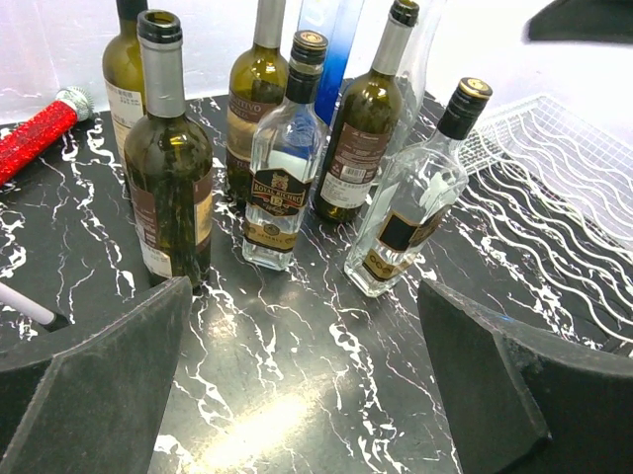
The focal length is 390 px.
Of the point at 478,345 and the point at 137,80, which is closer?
the point at 478,345

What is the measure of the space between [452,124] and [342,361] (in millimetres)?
273

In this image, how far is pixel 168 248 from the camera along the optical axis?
383 millimetres

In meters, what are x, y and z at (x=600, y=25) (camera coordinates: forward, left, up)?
(0.226, -0.172, 0.127)

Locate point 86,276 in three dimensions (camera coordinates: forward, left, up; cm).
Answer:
(44.2, 25.6, -4.2)

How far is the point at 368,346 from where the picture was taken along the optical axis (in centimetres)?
45.7

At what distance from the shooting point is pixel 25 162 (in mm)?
515

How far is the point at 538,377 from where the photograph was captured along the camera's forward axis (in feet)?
0.239

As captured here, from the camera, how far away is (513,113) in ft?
2.259

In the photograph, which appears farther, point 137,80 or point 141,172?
point 137,80

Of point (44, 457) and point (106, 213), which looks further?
point (106, 213)

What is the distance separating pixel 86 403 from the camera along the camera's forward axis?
80 millimetres

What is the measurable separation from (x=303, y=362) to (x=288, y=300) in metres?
0.080

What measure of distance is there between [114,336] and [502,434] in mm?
92

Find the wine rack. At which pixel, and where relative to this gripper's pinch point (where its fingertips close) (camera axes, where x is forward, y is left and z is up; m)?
[569, 174], offset (0.561, -0.484, 0.141)

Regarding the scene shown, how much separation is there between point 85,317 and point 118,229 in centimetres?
12.6

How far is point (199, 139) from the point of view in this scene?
0.328 m

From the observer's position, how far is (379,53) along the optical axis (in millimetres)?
414
